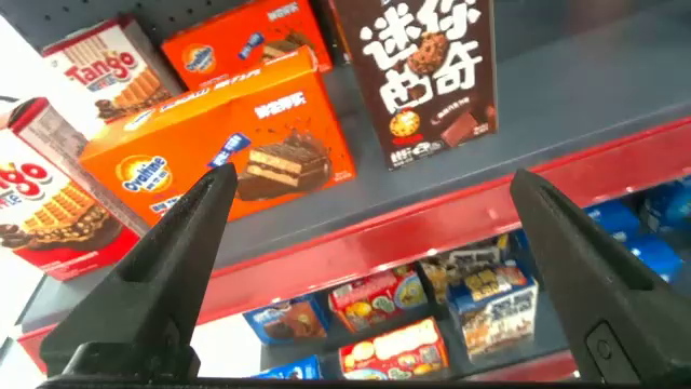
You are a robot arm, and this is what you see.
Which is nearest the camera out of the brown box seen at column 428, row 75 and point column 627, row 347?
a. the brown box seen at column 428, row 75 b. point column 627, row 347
b. point column 627, row 347
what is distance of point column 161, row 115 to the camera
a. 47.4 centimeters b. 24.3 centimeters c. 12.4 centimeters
b. 24.3 centimeters
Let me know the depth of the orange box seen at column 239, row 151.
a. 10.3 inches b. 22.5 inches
a. 10.3 inches
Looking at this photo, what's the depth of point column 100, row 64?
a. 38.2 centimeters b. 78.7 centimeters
a. 38.2 centimeters
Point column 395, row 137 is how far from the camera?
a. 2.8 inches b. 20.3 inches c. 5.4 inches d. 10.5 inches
d. 10.5 inches
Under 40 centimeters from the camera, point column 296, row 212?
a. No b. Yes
b. Yes
